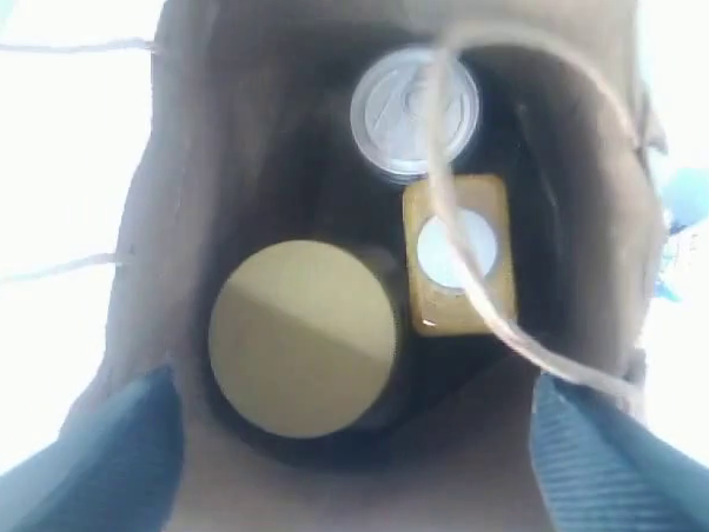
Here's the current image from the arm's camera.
Work out how the tool tip must move in its own frame to touch the silver-lidded can.
Options: right: 18 mm / up: 34 mm / forward: 214 mm | right: 18 mm / down: 34 mm / forward: 214 mm
right: 18 mm / up: 34 mm / forward: 214 mm
What is the separation between the fingertips and the lid at (303,331)?
Options: 152 mm | 80 mm
152 mm
